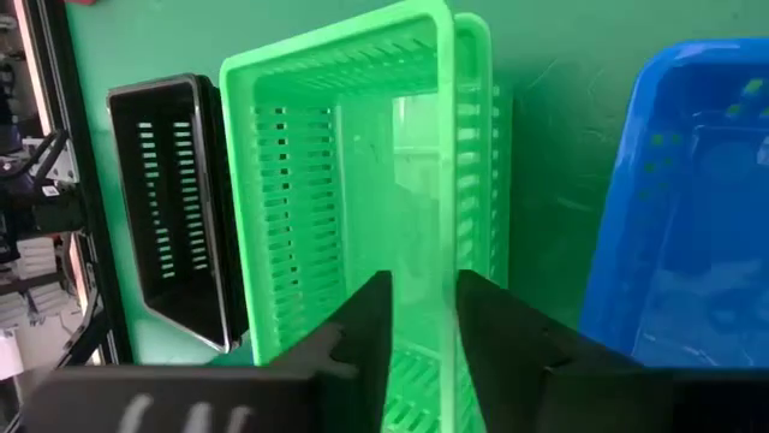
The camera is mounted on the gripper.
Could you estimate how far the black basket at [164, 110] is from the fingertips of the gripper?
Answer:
25 centimeters
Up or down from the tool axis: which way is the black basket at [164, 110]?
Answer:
up
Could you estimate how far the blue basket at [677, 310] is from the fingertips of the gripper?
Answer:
9 centimeters
